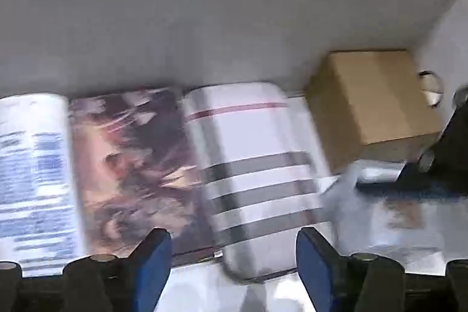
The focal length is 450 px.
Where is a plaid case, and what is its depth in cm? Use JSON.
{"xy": [258, 167], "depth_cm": 22.0}
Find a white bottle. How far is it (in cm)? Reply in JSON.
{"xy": [30, 172], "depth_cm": 18.5}
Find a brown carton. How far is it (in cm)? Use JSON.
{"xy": [373, 104], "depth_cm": 23.2}
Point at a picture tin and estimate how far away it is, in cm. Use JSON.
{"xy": [135, 165], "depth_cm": 20.2}
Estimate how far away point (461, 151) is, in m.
0.143
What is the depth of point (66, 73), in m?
0.197
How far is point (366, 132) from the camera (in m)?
0.223
